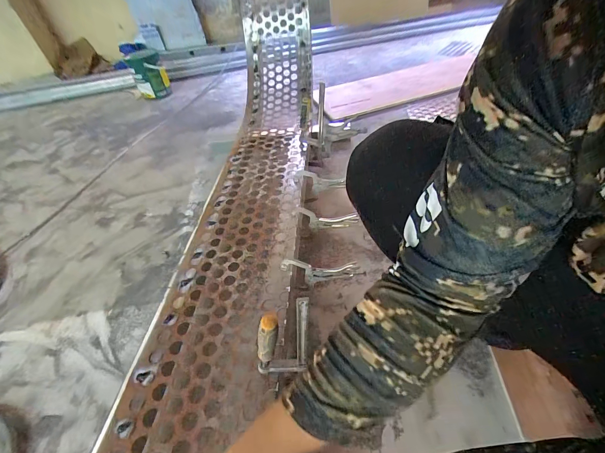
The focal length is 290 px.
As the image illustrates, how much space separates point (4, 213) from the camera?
928mm

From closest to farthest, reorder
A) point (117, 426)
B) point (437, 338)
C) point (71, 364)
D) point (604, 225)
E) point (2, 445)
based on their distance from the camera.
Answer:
point (604, 225), point (437, 338), point (117, 426), point (2, 445), point (71, 364)

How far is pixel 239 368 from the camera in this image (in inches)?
18.46

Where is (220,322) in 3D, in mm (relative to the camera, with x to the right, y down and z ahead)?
(-145, 171, 519)

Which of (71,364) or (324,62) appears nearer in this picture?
(71,364)

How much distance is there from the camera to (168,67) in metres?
1.65

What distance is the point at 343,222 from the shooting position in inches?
26.37

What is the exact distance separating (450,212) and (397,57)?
150.8cm

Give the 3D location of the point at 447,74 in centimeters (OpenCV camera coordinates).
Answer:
(63.2, -66.3, 127.9)

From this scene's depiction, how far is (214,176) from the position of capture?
0.98 meters

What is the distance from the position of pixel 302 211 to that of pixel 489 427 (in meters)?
0.52

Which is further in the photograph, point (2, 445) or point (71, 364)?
point (71, 364)

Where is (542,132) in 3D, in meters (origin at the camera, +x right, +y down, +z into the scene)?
(0.157, -0.062, 0.192)

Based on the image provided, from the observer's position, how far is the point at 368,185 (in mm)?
396

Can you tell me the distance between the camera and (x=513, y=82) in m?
0.19

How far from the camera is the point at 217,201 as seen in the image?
2.484 ft

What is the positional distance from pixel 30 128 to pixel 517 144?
178.4 centimetres

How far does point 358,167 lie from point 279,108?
2.563 feet

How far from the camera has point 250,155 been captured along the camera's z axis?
89.7 cm

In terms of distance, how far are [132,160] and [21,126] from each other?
0.68 m

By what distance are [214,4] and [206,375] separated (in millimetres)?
1838

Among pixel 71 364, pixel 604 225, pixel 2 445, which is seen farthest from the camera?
pixel 71 364

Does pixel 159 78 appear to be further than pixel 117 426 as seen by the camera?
Yes
